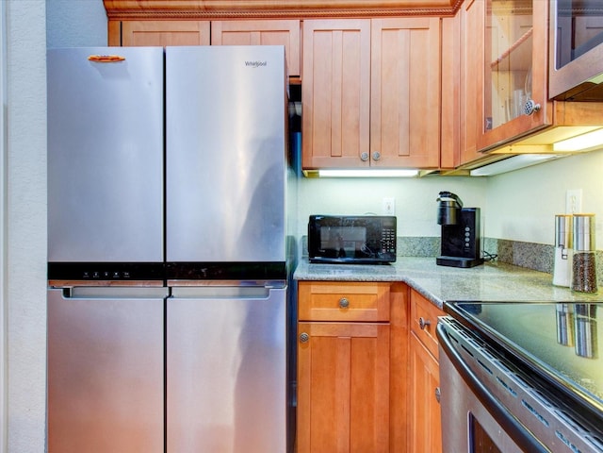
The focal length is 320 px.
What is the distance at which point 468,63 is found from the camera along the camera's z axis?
137cm

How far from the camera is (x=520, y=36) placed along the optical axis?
1013 millimetres

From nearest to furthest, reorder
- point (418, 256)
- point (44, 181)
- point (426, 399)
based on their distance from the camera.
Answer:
1. point (426, 399)
2. point (44, 181)
3. point (418, 256)

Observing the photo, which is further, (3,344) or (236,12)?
(236,12)

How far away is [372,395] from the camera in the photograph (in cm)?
130

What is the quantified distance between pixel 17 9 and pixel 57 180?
0.75m

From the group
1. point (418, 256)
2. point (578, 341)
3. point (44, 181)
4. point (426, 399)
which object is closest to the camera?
point (578, 341)

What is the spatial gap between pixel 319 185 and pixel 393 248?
593mm

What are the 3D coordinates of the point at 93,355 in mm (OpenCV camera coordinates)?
(-787, 487, 1220)

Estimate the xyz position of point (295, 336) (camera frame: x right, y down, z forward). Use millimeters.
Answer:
(-29, 516, 1513)

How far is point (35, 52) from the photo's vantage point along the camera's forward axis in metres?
1.33

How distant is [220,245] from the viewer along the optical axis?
3.99 ft

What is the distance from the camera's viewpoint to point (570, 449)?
394 millimetres

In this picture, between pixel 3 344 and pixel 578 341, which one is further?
pixel 3 344

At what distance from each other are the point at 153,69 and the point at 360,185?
3.81ft

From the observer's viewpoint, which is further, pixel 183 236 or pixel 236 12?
pixel 236 12

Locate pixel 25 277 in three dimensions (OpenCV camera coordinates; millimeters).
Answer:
(-1112, 207, 1300)

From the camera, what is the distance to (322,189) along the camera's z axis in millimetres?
1880

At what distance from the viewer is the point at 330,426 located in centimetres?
130

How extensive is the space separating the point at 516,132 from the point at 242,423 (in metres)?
1.36

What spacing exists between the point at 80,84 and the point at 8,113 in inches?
15.3

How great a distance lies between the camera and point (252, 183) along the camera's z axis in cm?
121

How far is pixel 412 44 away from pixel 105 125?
4.56 feet
